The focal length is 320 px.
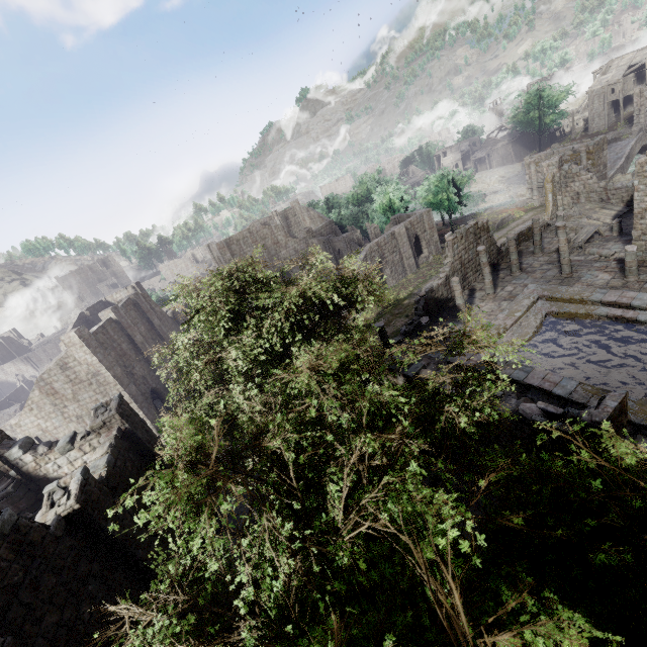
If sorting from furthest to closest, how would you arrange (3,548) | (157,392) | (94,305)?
1. (94,305)
2. (157,392)
3. (3,548)

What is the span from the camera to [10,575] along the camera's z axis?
770cm

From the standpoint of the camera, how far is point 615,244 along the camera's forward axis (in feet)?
79.5

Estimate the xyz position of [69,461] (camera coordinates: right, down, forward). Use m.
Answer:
(-11.64, 6.32, 14.80)

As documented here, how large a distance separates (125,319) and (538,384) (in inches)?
1283

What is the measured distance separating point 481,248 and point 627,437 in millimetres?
17301

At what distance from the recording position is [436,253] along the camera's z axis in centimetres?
4128

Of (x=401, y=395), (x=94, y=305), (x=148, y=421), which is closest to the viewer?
(x=401, y=395)

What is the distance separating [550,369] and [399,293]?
20.5 meters

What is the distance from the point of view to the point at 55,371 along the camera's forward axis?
25.8 metres

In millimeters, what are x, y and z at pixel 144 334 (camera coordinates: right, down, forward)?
(-18166, 1075, 32750)

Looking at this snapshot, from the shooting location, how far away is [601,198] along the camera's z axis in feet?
95.9

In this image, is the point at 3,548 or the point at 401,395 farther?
the point at 3,548

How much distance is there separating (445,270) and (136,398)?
27816 millimetres

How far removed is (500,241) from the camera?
36938 mm

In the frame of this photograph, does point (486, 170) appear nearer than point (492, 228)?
No

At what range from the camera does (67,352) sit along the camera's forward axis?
25.2 m

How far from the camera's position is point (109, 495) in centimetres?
1155

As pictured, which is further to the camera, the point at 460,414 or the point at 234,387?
the point at 234,387

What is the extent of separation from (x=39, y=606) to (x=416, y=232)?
4045cm

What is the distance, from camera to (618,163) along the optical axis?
42.8 meters

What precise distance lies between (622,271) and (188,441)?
27.4m

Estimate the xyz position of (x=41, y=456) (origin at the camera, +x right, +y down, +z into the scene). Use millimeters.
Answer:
(-12511, 5907, 14375)
